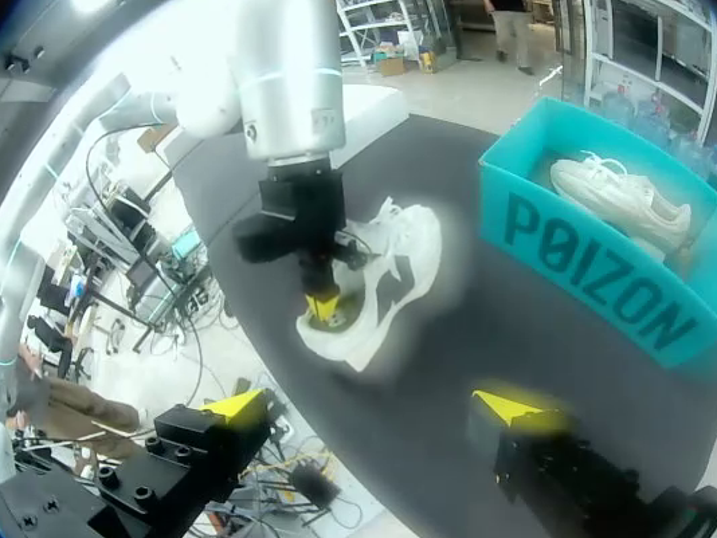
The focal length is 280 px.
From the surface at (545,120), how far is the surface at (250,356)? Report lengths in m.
Approx. 1.586 metres.

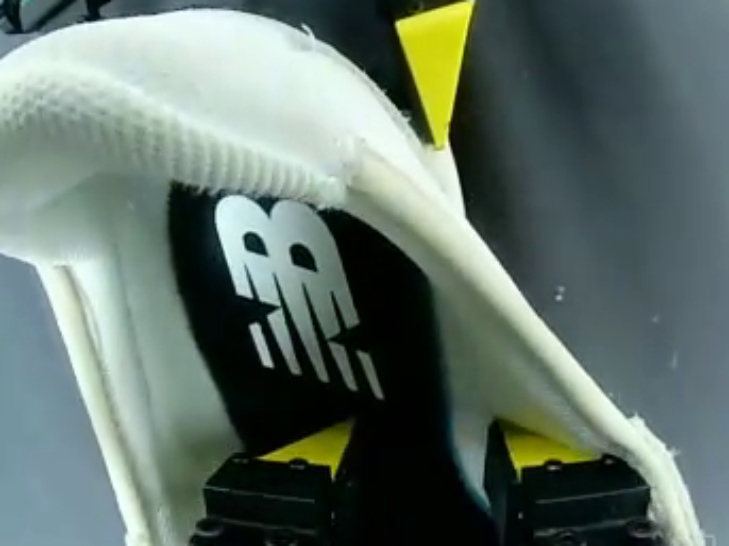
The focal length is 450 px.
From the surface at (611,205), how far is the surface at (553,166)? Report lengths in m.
Approx. 0.024 metres.

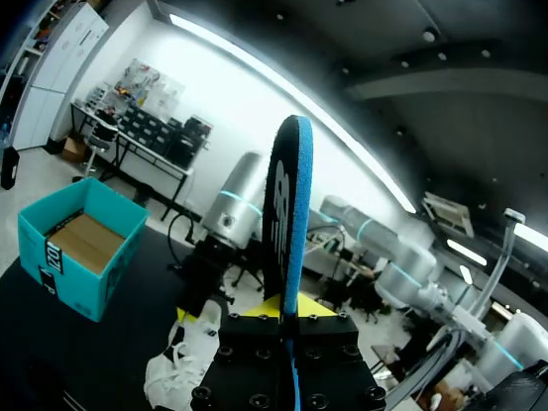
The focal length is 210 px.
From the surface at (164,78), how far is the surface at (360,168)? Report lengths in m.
Approx. 3.748 metres.

